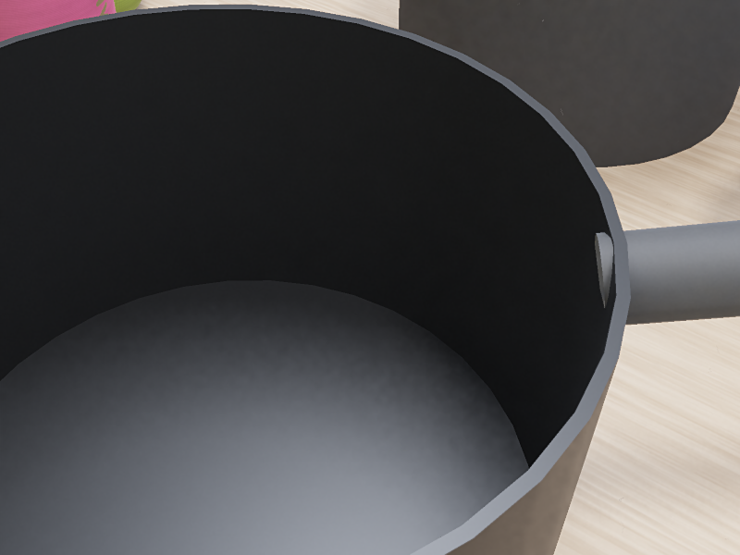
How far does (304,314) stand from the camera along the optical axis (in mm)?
353

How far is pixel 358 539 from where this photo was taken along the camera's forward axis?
287 millimetres

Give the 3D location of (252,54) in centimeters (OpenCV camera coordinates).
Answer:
(-3.6, -6.9, 30.0)

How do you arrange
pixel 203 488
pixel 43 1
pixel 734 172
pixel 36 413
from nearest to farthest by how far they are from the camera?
pixel 203 488 < pixel 36 413 < pixel 43 1 < pixel 734 172

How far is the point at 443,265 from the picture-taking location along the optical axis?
1.057 feet

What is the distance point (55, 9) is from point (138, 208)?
0.331ft

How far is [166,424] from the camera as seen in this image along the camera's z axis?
31.7cm

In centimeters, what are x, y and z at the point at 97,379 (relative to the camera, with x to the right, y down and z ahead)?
(-9.3, 3.5, 33.0)

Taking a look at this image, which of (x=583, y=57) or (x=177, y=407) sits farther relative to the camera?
(x=583, y=57)

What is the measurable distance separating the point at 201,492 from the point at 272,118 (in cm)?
12.1

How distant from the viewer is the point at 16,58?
27.8 cm

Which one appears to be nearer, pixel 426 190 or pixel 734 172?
pixel 426 190

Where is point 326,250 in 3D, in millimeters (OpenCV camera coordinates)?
(-16, -10, 349)

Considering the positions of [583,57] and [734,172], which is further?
[734,172]

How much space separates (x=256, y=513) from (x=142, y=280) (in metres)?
0.104

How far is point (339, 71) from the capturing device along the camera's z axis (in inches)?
11.71

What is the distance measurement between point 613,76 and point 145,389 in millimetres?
220

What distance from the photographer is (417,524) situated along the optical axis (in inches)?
11.46

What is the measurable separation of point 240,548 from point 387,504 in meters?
0.046

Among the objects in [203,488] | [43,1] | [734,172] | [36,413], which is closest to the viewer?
[203,488]

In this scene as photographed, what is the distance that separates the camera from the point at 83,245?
0.330 meters

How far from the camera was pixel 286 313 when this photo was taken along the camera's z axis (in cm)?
35.3
